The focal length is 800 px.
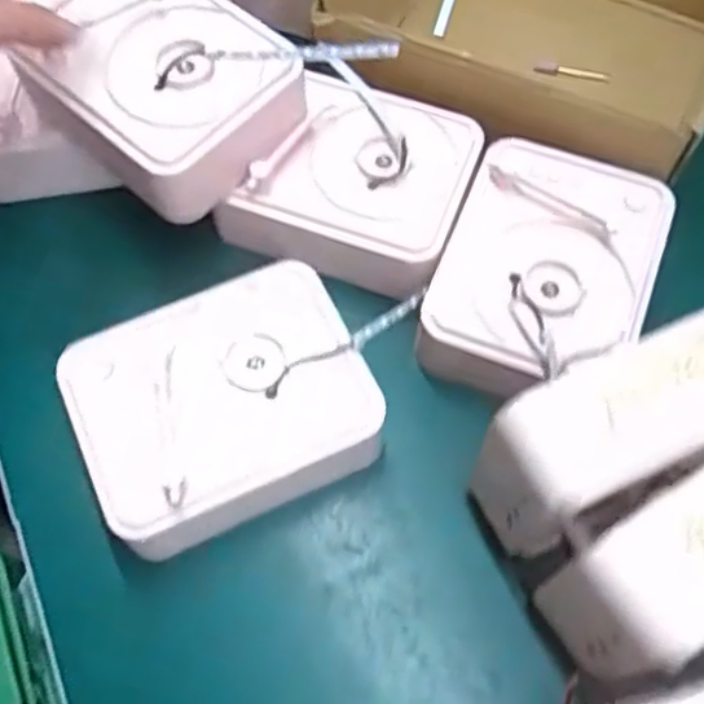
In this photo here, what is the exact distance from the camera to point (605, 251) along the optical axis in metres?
0.381

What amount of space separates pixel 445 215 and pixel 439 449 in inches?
4.52

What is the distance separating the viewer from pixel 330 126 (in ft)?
1.368

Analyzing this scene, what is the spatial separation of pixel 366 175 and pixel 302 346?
10.4 centimetres

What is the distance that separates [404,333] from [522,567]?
125 mm

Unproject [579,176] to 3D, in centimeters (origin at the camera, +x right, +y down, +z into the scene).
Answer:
(11.5, -8.9, 40.4)

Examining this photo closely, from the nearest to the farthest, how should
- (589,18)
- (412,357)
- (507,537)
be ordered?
(507,537), (412,357), (589,18)

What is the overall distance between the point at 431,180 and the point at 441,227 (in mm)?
29

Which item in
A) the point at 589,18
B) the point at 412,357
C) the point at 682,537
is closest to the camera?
the point at 682,537

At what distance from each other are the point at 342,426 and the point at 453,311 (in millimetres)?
77

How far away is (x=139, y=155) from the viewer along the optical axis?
0.359 metres

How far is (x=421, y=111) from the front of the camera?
0.426 meters

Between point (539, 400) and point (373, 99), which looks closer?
point (539, 400)

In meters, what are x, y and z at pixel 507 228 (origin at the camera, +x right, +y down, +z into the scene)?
(0.076, -0.060, 0.389)

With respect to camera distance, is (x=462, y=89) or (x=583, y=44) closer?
(x=462, y=89)

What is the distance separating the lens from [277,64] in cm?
37.3

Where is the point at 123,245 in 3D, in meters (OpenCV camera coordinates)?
(-0.125, -0.058, 0.435)

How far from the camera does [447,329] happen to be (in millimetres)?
365

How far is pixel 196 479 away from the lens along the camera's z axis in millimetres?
337

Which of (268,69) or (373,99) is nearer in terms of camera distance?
(268,69)

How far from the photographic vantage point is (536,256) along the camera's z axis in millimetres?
382

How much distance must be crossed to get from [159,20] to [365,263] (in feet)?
0.515

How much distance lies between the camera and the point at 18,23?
31.7 cm
